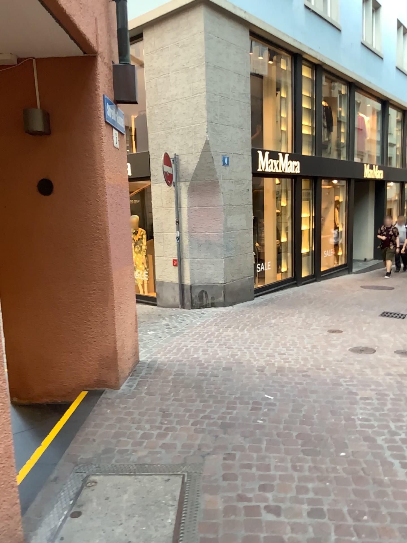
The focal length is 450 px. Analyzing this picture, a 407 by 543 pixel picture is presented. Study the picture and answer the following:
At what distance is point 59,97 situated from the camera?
3561 millimetres

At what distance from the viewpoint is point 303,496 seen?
231 cm

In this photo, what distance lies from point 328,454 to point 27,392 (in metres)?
2.55

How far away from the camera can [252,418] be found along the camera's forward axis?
129 inches

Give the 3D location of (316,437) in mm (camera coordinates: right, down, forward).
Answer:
(745, 1127, 2961)

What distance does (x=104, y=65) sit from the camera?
12.4 ft

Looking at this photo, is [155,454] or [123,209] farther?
[123,209]

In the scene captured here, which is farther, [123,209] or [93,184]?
[123,209]

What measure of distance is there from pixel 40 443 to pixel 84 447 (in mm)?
271

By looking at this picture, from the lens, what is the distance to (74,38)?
3070 millimetres

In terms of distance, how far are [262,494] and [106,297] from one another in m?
2.12

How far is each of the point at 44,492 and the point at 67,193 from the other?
221 cm

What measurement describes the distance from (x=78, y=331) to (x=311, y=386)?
2.07 m

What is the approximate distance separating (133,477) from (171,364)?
2094 mm

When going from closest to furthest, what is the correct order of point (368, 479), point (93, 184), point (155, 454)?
point (368, 479), point (155, 454), point (93, 184)

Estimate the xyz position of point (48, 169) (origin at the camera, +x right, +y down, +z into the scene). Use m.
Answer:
(-1.24, -0.78, 3.64)

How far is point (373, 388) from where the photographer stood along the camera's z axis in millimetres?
3846

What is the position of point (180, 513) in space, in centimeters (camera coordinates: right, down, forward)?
(-11, 121, 220)

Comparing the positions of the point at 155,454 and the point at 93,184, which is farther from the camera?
the point at 93,184

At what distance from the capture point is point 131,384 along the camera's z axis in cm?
401

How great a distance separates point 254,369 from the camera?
4414 millimetres

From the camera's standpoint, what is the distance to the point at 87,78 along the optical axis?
3.54 meters

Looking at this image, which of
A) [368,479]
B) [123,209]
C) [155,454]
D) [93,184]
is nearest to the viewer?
[368,479]
